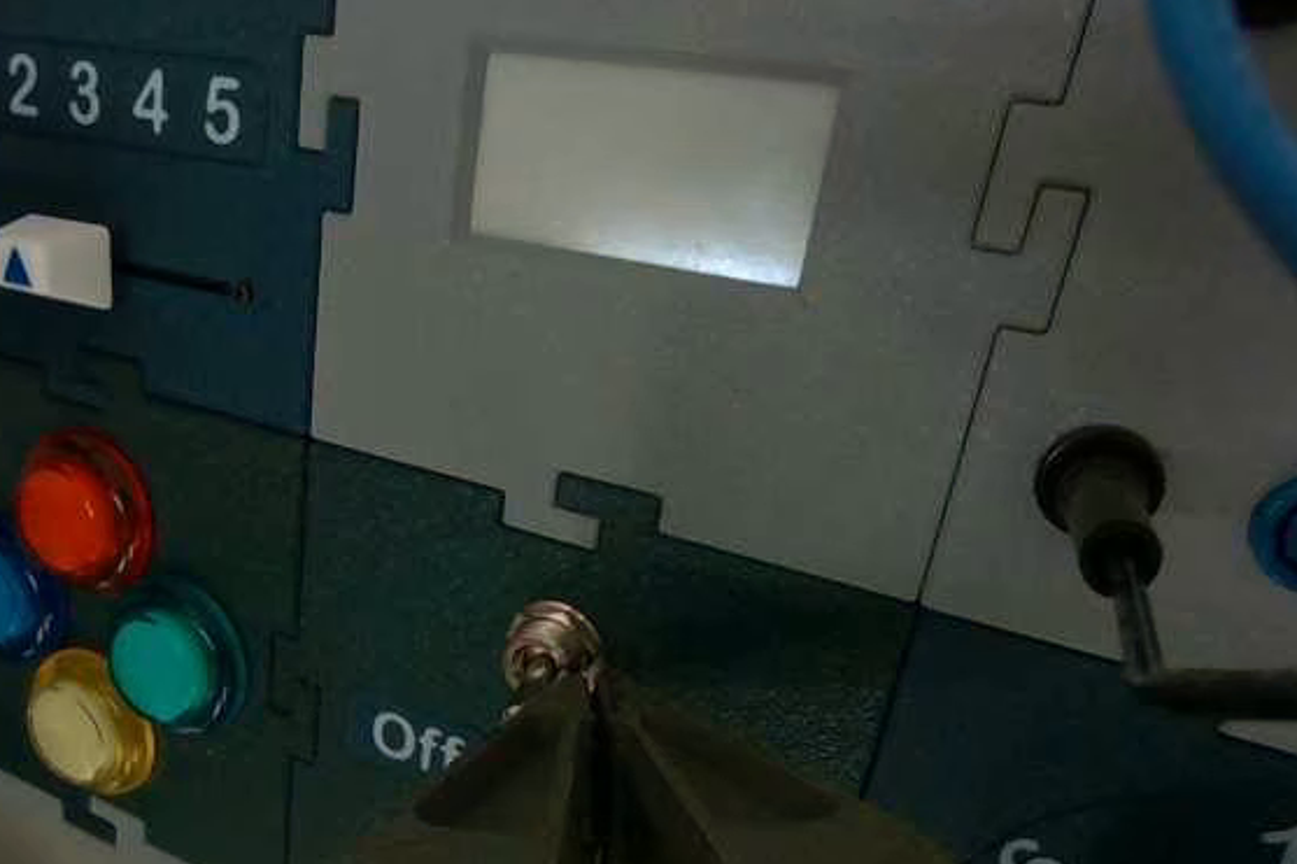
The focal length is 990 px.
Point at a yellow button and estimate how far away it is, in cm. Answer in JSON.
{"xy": [94, 741], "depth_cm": 20.0}
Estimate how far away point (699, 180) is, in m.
0.129
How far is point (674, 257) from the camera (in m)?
0.133
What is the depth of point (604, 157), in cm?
13.3
